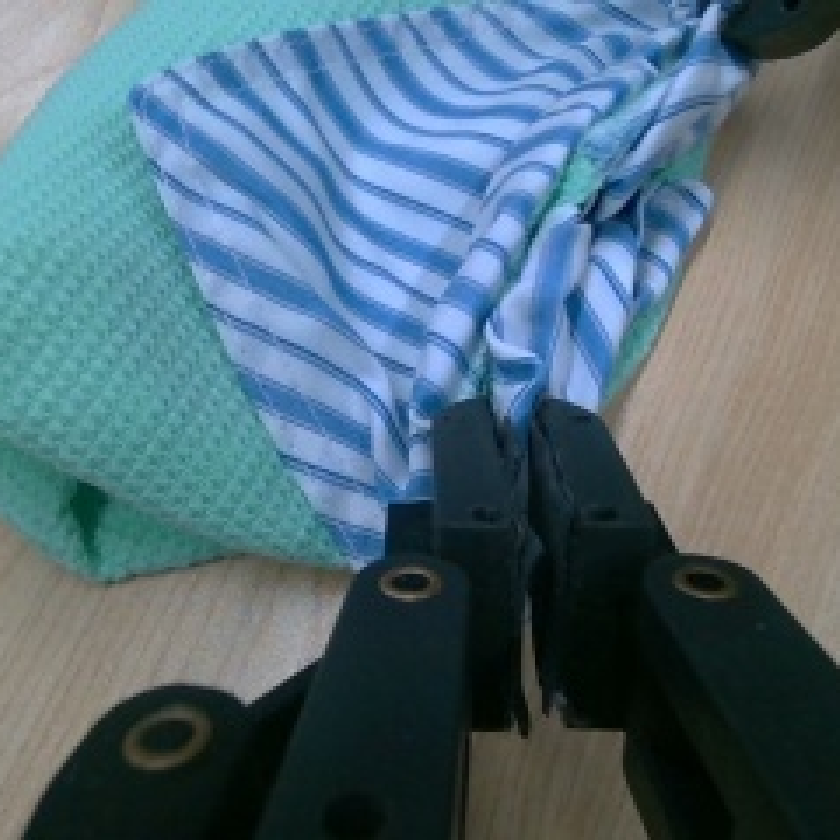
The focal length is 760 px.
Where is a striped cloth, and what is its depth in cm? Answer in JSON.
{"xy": [432, 218], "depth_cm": 12.7}
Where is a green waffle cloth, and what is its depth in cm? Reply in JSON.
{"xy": [36, 355], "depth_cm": 10.7}
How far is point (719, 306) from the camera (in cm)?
14.1
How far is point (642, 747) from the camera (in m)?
0.072
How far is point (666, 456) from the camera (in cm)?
12.8
